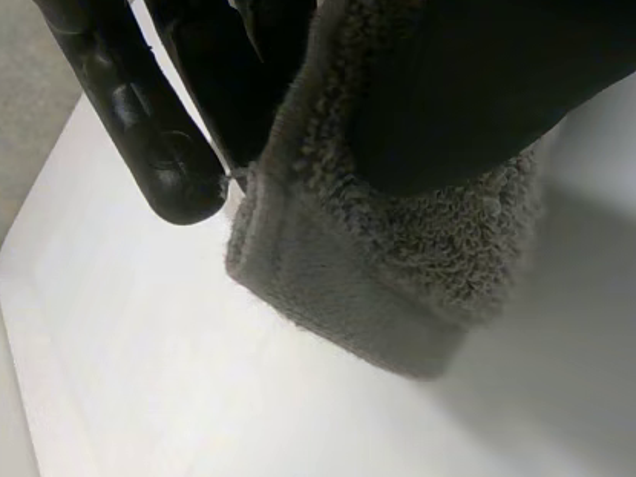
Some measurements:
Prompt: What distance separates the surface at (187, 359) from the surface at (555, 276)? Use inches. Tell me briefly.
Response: The 3D distance between the surface at (187, 359) and the surface at (555, 276) comes to 9 in.

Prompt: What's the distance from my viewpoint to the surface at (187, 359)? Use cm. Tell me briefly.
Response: In this image, the depth of the surface at (187, 359) is roughly 36 cm.

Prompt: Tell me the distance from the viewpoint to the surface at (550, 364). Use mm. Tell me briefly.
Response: Looking through the camera, the surface at (550, 364) is about 195 mm away.

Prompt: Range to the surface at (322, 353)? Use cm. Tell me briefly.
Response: The depth of the surface at (322, 353) is 28 cm.

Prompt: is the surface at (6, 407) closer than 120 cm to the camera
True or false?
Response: True.

